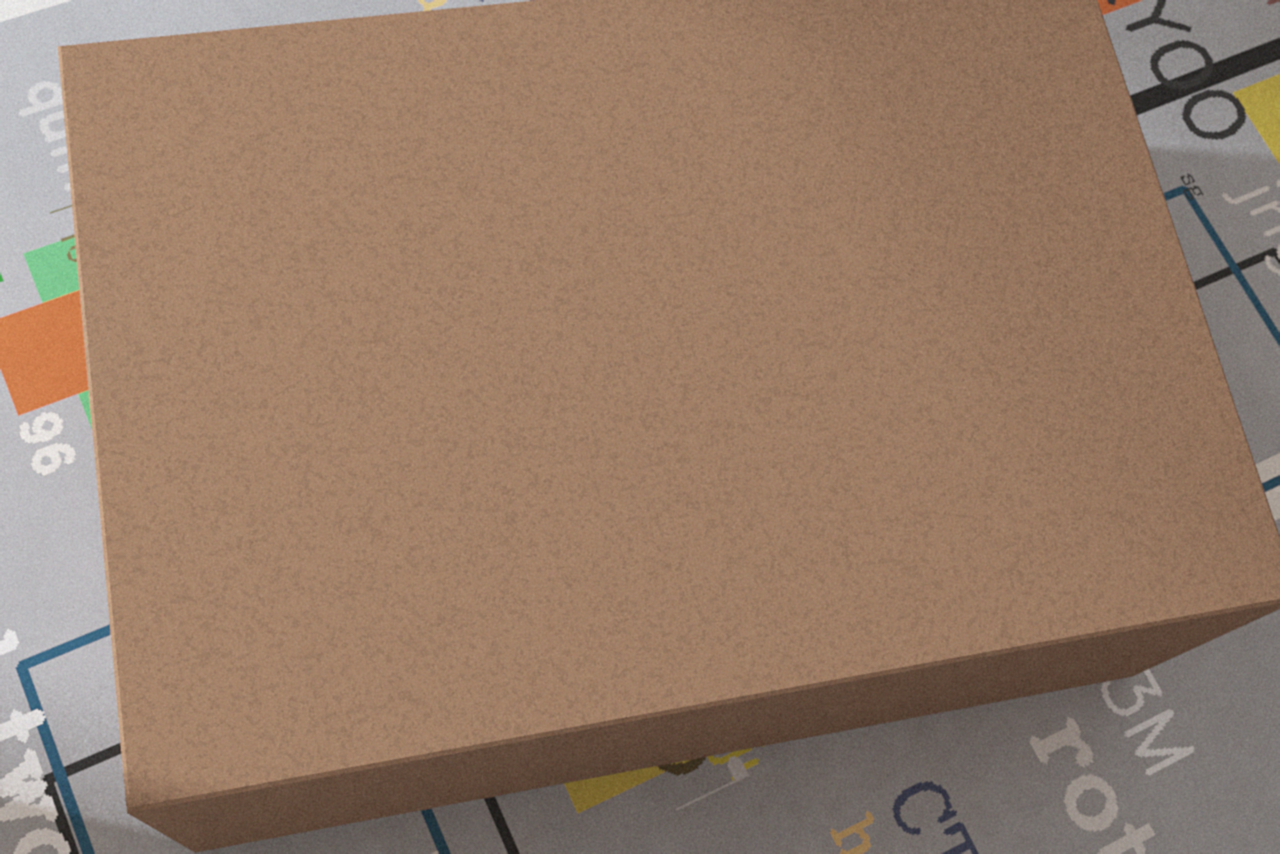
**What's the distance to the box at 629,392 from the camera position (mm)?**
316 millimeters.

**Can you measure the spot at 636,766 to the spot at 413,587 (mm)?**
96 millimeters.

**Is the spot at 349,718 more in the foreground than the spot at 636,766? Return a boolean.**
True

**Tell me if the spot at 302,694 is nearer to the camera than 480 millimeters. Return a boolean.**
True

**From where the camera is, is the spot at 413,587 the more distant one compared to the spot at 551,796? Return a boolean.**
False

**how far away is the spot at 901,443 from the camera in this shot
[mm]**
319 millimeters.

